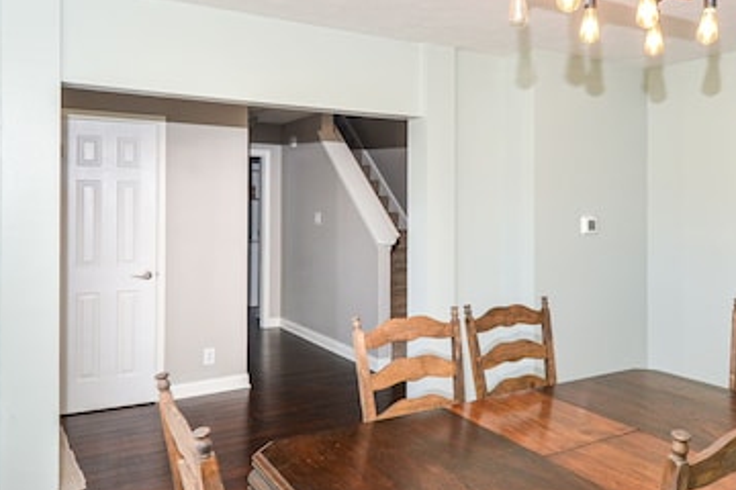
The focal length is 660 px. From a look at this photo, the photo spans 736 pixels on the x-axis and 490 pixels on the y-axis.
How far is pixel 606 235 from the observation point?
4.18 meters

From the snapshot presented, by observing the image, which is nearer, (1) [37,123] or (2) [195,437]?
(2) [195,437]

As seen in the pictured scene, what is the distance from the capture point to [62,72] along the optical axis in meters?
2.90

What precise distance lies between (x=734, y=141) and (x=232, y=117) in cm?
348

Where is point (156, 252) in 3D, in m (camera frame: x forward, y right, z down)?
(4.75, -1.44, 0.04)

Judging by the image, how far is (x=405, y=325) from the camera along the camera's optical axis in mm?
2402

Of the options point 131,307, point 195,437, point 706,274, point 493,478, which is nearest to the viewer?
point 195,437

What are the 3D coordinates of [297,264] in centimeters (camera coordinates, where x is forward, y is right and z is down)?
(705, -71, 19)

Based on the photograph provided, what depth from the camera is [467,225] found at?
13.0 feet

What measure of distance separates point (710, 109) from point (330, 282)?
12.2 ft

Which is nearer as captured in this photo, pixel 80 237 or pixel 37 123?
pixel 37 123

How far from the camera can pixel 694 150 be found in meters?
4.01

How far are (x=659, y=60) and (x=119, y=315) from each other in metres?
3.96

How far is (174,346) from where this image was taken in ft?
16.2

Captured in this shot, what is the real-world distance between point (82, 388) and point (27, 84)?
248cm

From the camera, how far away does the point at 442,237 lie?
12.6 ft

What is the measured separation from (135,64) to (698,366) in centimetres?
367

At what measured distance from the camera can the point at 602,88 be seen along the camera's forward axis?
13.5 ft

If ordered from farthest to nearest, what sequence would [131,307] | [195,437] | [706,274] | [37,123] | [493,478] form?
[131,307], [706,274], [37,123], [493,478], [195,437]

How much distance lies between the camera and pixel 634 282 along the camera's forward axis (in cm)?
430

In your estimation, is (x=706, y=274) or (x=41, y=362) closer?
(x=41, y=362)

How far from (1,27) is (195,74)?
764 mm

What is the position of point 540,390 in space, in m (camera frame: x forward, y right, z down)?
(2.45, 0.66, 0.55)
